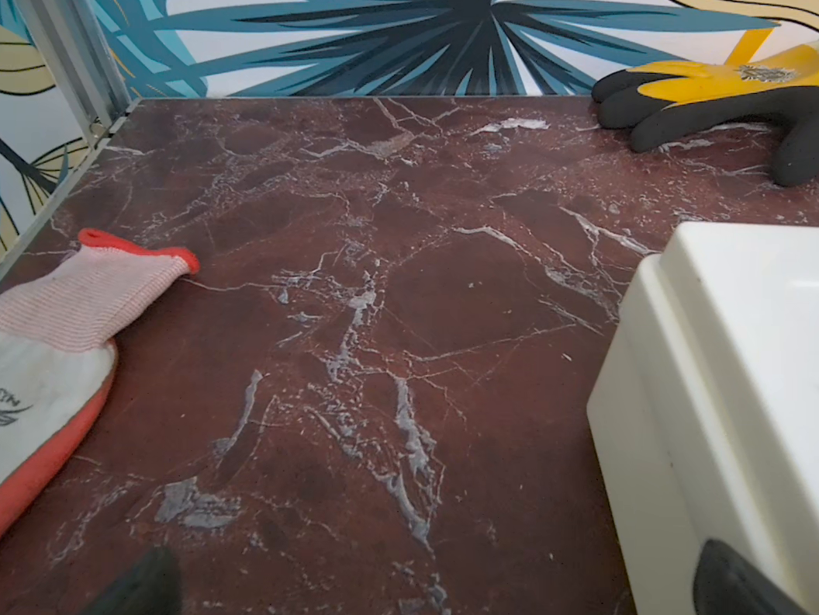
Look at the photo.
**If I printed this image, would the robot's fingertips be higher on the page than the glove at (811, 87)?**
No.

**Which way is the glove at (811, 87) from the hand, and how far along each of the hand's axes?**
9.5 in to the right, then 1.4 in up, then 11.1 in forward.

